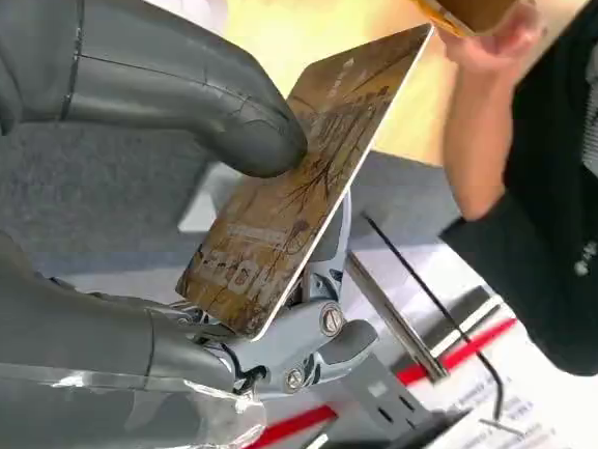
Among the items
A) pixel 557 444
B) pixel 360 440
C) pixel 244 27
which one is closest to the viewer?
pixel 244 27

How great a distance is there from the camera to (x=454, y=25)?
0.259 metres

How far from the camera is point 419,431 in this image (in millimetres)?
1100

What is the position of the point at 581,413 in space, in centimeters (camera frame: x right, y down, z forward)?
(265.9, 177.8, 427.6)

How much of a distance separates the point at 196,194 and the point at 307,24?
3.814ft

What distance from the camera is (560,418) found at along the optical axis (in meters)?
4.372

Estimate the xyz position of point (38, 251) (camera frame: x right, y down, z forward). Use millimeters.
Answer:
(-784, 81, 1319)

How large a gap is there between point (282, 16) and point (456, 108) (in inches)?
11.43

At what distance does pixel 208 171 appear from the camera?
142.2cm

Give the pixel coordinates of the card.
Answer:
(303, 188)

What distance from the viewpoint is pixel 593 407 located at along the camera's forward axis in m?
4.226

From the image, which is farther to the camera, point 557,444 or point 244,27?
point 557,444

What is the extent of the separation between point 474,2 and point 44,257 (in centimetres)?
141.9

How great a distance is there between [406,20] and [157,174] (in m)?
1.084

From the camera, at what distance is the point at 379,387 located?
3.863 feet

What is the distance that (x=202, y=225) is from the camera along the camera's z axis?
5.227 feet

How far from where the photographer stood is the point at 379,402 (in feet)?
3.706
